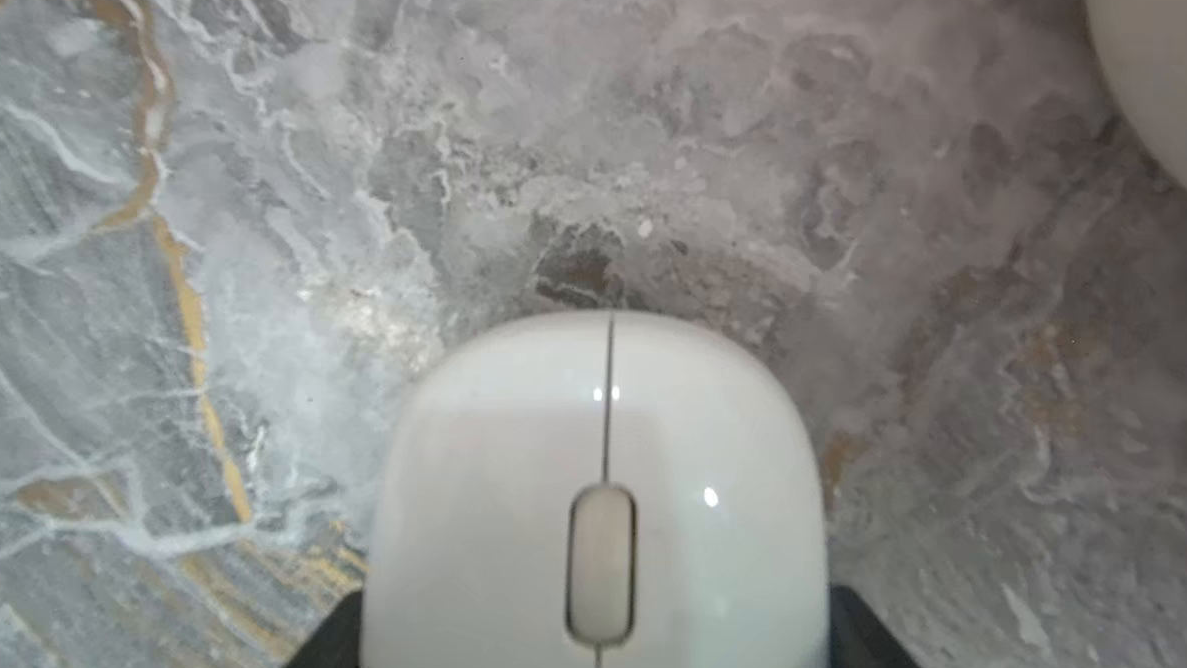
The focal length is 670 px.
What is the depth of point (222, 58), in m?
0.101
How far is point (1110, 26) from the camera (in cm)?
9.2
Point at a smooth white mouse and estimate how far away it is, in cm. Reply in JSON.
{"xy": [597, 596], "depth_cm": 7.4}
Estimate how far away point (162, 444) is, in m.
0.111
